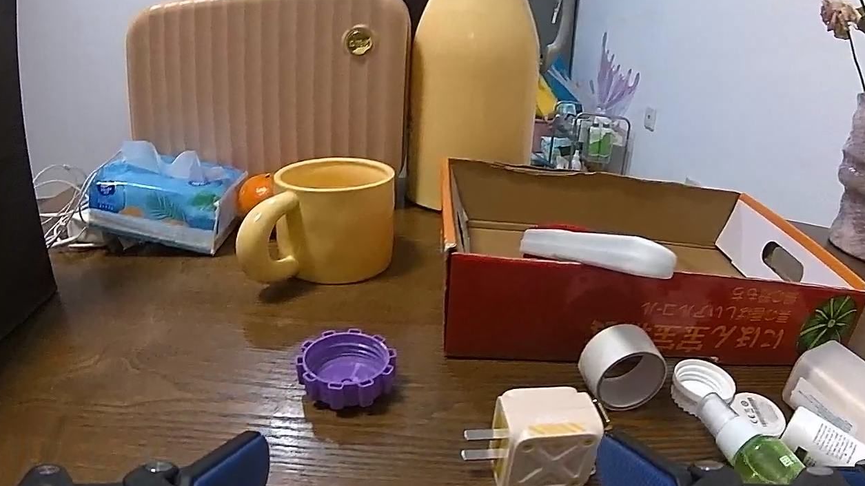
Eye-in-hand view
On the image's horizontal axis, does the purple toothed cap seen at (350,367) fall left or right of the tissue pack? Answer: right
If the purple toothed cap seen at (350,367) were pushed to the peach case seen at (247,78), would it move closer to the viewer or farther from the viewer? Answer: farther
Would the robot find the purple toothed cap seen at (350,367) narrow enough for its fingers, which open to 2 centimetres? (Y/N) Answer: N
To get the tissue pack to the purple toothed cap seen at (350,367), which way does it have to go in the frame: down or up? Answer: down
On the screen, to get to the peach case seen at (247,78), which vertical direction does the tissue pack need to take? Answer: up
